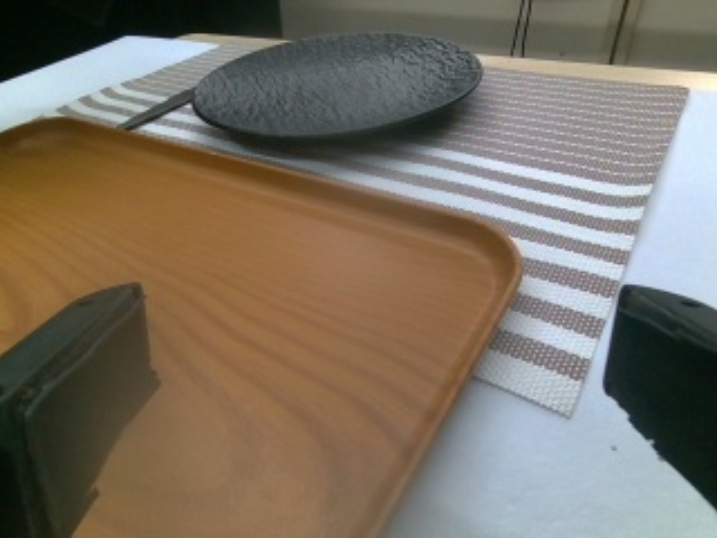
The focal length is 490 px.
Prompt: What's the z-distance of point 520,70 from the camera?
[A] 758 mm
[B] 390 mm
Response: [B] 390 mm

Prompt: Measure how far the round dark textured plate at 339,84 and the bare wooden tray at 196,256 are from each other.
[A] 429 mm
[B] 208 mm
[C] 614 mm
[D] 299 mm
Response: [B] 208 mm

Prompt: depth of the bare wooden tray at 196,256
[A] 516 mm
[B] 342 mm
[C] 150 mm
[D] 226 mm
Response: [D] 226 mm

Prompt: point 202,214 or the round dark textured plate at 339,84 nearer to camera
[A] the round dark textured plate at 339,84
[B] point 202,214
Response: [B] point 202,214

Prompt: Which lies at a shorter distance from the camera: point 151,41 or point 460,218?
[A] point 460,218
[B] point 151,41
Response: [A] point 460,218

Prompt: In this image, which is closer: point 489,110 or point 265,209?
[A] point 265,209
[B] point 489,110
Response: [A] point 265,209

Prompt: Point 565,86: more than 180 mm from the lens or not?
[A] Yes
[B] No
Response: [A] Yes

Prompt: Please compute the straight-line distance between point 565,86 and point 489,110.
[A] 72 mm
[B] 125 mm
Response: [A] 72 mm

